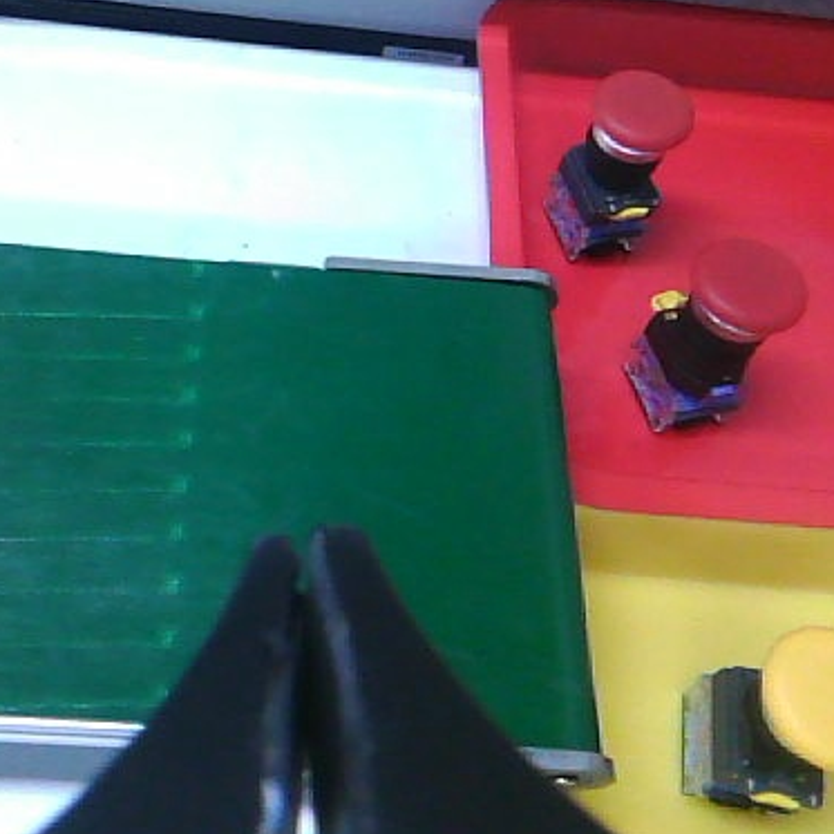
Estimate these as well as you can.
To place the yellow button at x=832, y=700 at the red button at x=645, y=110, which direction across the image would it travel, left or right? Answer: left
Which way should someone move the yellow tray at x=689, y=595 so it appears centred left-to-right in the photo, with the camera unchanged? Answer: left
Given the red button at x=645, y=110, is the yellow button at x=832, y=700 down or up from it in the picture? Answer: down
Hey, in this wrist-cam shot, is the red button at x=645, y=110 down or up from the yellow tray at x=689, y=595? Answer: up
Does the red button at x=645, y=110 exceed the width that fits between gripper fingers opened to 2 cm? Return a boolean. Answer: true
